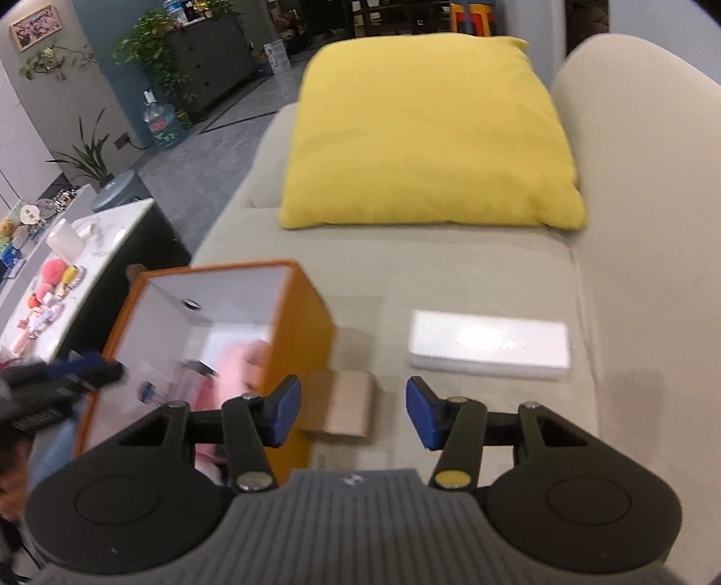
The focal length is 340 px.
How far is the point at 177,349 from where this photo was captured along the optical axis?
15.01 inches

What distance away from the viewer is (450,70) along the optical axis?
1.185 feet

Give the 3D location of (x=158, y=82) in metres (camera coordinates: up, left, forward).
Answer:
(2.096, 1.871, 2.085)

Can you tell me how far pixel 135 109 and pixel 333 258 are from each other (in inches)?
123.72

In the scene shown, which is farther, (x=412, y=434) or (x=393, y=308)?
(x=393, y=308)

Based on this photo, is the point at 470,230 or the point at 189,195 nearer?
the point at 470,230

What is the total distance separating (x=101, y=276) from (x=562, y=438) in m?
0.900

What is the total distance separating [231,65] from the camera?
2.587 meters

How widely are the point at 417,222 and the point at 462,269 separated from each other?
3.76 inches

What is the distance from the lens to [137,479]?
51mm

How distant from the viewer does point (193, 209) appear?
4.854ft

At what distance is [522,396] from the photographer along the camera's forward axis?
0.286m

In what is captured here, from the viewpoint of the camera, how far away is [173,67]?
2047 mm

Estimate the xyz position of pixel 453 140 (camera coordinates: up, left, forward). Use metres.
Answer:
(0.206, -0.105, 0.355)

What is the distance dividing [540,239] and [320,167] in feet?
0.979

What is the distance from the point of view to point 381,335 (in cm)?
35.5

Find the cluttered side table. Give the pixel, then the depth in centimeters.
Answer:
(113, 243), 67.4 centimeters

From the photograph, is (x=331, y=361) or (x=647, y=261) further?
(x=331, y=361)
